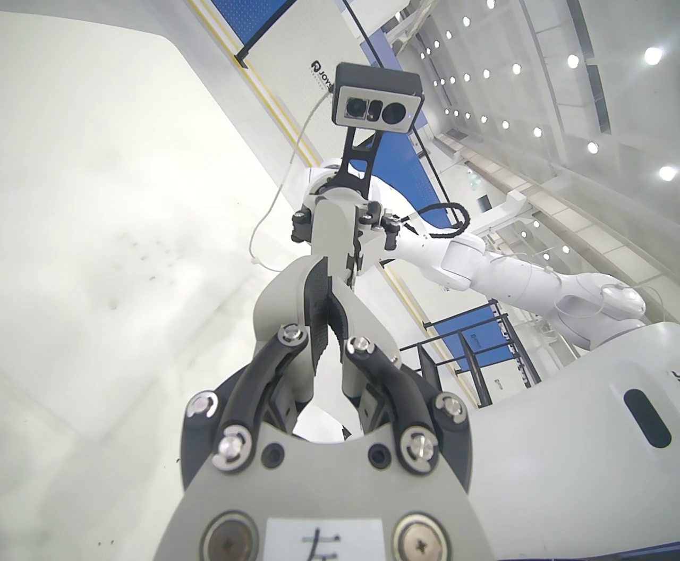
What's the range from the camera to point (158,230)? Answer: 306 mm.
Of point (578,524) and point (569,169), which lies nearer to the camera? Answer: Point (578,524).
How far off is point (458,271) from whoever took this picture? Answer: 448 mm.
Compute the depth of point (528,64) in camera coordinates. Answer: 4048 mm.
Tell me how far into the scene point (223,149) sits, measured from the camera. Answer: 491 mm.
